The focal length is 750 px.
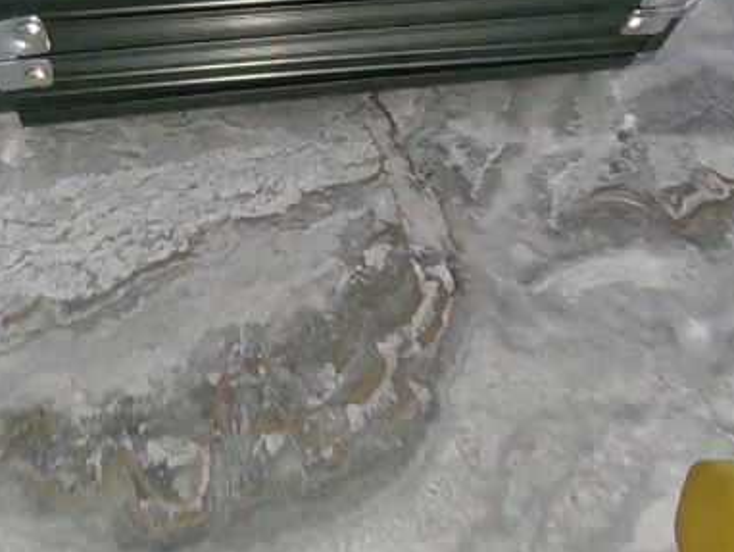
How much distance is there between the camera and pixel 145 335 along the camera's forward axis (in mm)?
178

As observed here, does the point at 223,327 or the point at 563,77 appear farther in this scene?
the point at 563,77

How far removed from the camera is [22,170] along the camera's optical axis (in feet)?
0.629

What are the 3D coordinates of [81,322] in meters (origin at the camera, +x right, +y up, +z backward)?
(-0.069, -0.011, -0.177)

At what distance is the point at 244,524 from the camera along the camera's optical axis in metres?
0.164

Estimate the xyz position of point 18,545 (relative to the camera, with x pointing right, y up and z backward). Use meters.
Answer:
(-0.072, -0.056, -0.153)

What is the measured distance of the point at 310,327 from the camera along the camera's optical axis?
0.187 m

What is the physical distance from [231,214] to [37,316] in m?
0.055

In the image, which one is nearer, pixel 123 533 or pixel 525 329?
pixel 123 533

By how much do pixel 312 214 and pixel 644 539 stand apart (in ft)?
0.363

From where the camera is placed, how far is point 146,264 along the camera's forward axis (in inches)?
7.34

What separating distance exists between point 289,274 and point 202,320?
0.025m

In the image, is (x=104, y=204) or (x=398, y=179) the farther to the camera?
(x=398, y=179)

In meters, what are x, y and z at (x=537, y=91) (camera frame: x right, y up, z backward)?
(0.053, 0.058, -0.236)

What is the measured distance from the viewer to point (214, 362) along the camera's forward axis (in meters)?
0.179

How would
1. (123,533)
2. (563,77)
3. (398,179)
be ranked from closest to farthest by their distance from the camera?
(123,533) → (398,179) → (563,77)

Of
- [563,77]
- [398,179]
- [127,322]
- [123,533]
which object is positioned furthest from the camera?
[563,77]

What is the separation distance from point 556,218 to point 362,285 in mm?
61

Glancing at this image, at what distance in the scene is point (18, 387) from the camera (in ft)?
0.548

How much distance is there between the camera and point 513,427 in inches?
7.29

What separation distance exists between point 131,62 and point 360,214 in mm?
72

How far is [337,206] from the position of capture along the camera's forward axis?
204mm

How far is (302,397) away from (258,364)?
1.3cm
